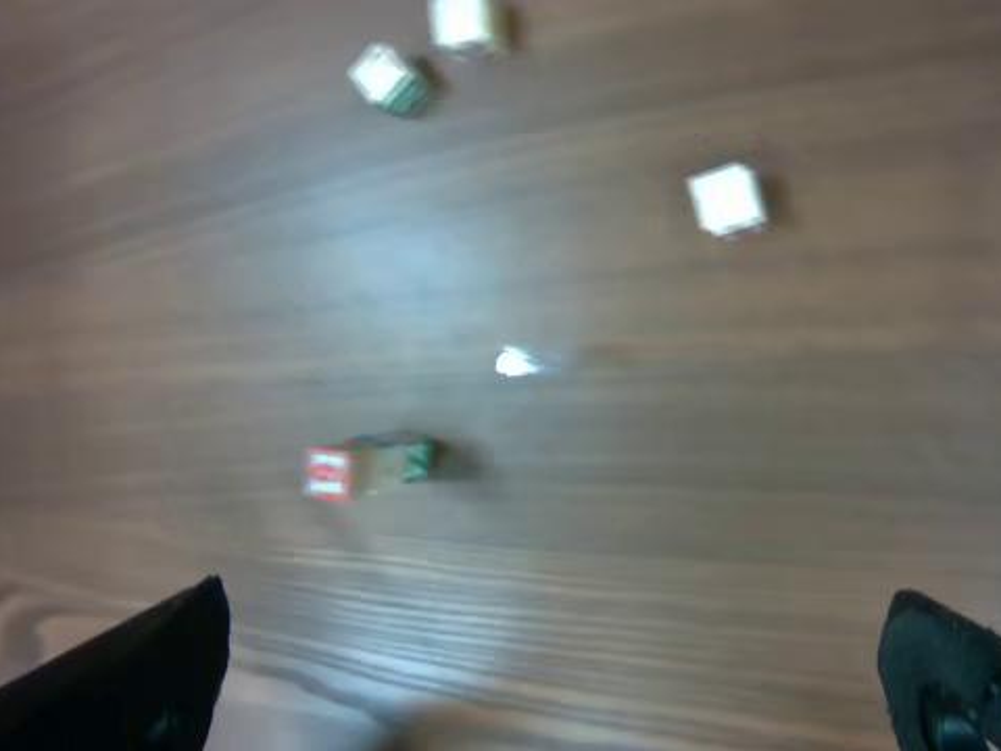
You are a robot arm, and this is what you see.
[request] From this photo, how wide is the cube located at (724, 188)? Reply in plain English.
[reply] The cube located at (724, 188) measures 3.6 cm across.
